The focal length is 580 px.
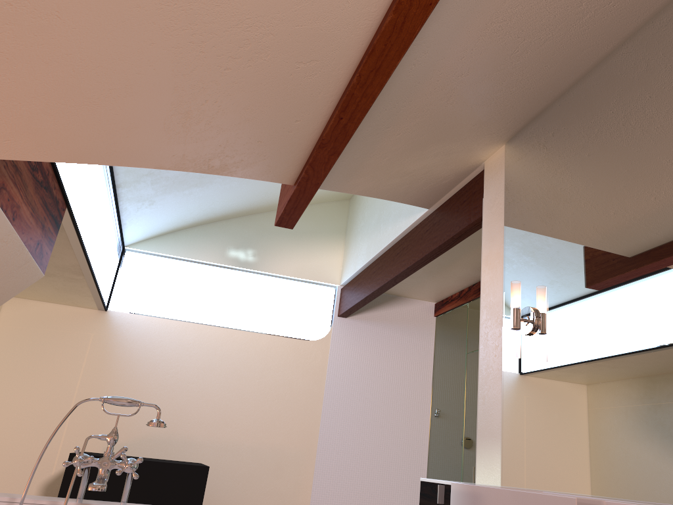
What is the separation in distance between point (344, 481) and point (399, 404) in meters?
0.87

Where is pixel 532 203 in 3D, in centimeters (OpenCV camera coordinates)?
(89, -33, 263)

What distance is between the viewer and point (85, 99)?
1561 millimetres

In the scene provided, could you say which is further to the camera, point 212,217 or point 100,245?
point 212,217

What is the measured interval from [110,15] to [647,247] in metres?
1.70

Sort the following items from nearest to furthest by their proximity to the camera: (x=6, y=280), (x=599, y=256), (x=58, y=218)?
(x=599, y=256) → (x=6, y=280) → (x=58, y=218)

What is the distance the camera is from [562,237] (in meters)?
2.36

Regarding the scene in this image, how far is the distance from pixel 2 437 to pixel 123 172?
93.1 inches

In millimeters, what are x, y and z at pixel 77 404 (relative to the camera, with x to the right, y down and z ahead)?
(-886, 439, 1995)

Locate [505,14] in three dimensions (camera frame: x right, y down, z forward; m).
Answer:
(0.54, -0.84, 1.87)

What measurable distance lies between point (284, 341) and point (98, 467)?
3.47 metres

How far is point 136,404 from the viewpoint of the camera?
2043mm

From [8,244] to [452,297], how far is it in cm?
417

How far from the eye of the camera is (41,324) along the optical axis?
4.86 metres

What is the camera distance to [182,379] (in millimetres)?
5055

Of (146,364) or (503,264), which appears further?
(146,364)

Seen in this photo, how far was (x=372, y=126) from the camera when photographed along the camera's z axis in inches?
93.5

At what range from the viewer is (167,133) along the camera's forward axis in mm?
1891

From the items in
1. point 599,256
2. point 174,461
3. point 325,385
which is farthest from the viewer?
point 325,385

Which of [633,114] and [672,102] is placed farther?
[633,114]

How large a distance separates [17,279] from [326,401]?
3.33 m

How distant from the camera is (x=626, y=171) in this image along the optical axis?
6.82 ft

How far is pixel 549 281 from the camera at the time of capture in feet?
7.80
